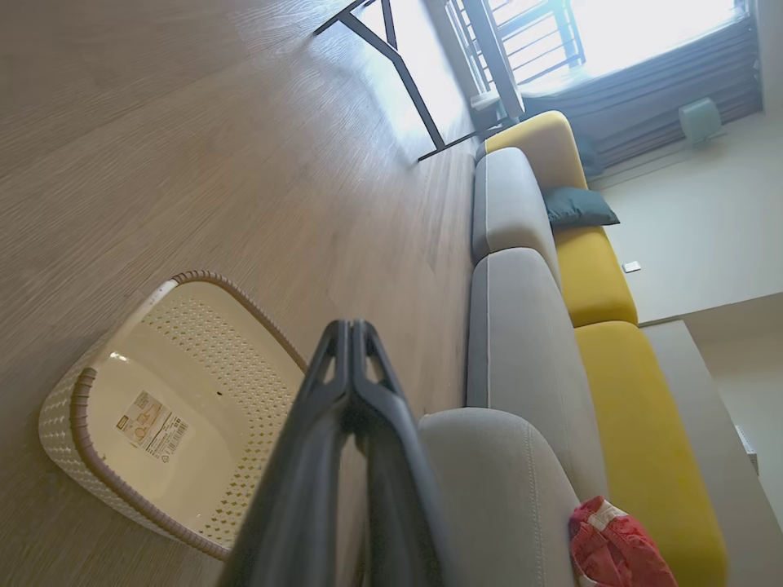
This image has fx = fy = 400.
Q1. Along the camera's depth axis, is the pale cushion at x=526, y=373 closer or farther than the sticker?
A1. farther

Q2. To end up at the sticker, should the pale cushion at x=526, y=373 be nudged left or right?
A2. left

